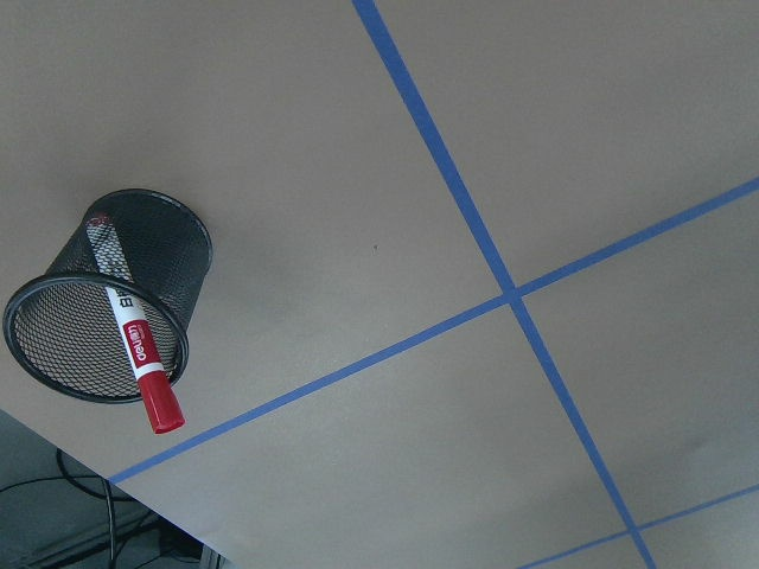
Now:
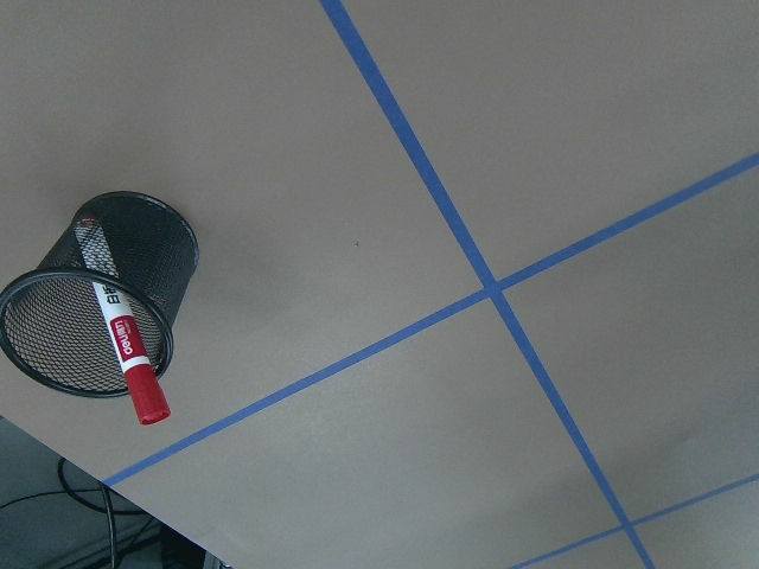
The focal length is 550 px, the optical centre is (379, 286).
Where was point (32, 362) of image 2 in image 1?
[42, 366]
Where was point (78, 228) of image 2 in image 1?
[91, 227]
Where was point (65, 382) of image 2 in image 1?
[76, 387]
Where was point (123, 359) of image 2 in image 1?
[137, 365]
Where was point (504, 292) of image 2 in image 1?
[523, 298]
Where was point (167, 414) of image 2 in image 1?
[181, 423]
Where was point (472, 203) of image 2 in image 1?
[495, 207]
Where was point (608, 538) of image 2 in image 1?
[614, 542]
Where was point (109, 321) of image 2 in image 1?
[122, 326]
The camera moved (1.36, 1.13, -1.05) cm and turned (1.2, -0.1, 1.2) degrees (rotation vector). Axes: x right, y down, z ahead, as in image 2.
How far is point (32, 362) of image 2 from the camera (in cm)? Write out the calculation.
Same point in image 1: (42, 366)
Lens distortion: small
Corrected for the turn = (42, 366) rotated by (-1.2, 0.1, -1.2) degrees = (44, 385)
Shift in y = 385 − 362 = 23 px
Pixels from centre = 385 − 286 = 99 px
Depth = (focal length × move down − pixels from centre × move ahead) / shift = (550 × 1.13 − 99 × (-1.05)) / 23 = (621.5 − (-103.95)) / 23 = 725.45 / 23 = 31.5 cm
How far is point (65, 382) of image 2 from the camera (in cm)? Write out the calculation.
Same point in image 1: (76, 387)
Lens distortion: small
Corrected for the turn = (76, 387) rotated by (-1.2, 0.1, -1.2) degrees = (78, 405)
Shift in y = 405 − 382 = 23 px
Pixels from centre = 405 − 286 = 119 px
Depth = (focal length × move down − pixels from centre × move ahead) / shift = (550 × 1.13 − 119 × (-1.05)) / 23 = (621.5 − (-124.95)) / 23 = 746.45 / 23 = 32.5 cm
